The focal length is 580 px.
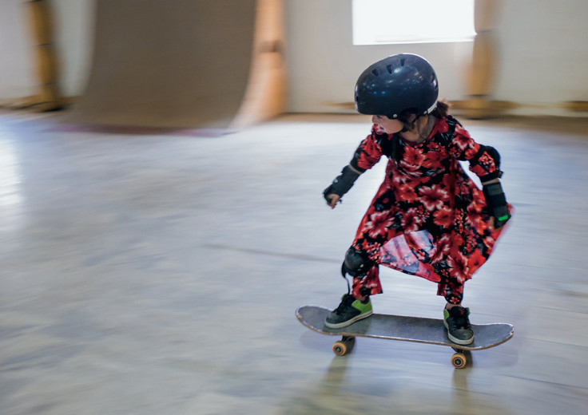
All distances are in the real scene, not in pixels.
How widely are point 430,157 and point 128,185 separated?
2.65m

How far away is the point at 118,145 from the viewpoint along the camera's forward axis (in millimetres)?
5094

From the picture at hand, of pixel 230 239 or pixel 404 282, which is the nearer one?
pixel 404 282

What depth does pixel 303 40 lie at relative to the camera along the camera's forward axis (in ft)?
20.6

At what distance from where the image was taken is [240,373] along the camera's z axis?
1.68 meters

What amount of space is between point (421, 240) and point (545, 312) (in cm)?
58

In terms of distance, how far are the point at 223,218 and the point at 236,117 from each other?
272cm

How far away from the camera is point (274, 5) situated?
604 cm

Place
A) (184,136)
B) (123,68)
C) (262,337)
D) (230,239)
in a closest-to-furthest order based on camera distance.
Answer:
(262,337) → (230,239) → (184,136) → (123,68)

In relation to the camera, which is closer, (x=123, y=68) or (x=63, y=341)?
(x=63, y=341)

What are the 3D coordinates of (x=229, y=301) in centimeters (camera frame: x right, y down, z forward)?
(-24, 35, 214)

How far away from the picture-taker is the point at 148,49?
21.0 ft

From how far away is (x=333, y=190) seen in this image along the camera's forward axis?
172 centimetres

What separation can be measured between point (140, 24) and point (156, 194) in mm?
3609

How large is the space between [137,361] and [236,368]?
1.02 feet

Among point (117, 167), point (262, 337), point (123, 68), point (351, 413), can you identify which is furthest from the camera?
point (123, 68)

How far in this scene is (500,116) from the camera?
18.2ft

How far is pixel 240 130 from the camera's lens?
550 centimetres

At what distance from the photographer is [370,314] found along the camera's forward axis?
5.98ft

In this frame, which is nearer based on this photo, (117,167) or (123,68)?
(117,167)

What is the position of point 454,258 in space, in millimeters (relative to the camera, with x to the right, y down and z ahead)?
(456, 146, 1647)

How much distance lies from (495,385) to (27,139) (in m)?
5.22

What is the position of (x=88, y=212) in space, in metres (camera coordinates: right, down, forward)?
(-1.16, 0.03, 3.29)
